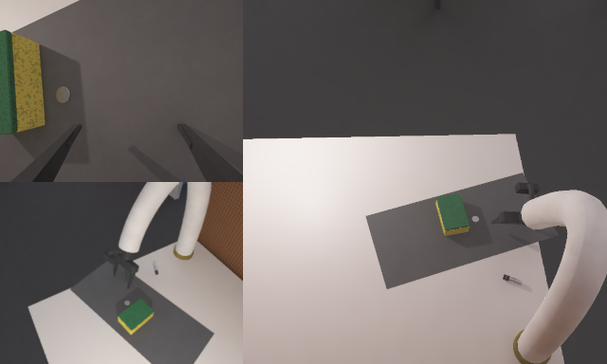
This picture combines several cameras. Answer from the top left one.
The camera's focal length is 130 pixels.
the spot at pixel (129, 73) camera distance: 0.138 m
estimated 3D distance, the coin located at (63, 95) to the spot at pixel (129, 73): 0.088 m
depth reading for the sponge located at (3, 85): 0.139 m
the coin located at (63, 95) depth: 0.162 m
the spot at pixel (8, 94) vs the spot at pixel (41, 86) closest: the spot at pixel (8, 94)
the spot at pixel (107, 22) / the sponge located at (3, 85) distance: 0.130 m
larger camera distance the spot at pixel (79, 64) or the spot at pixel (157, 118): the spot at pixel (79, 64)
lens-to-spot at pixel (107, 22) distance: 0.148 m
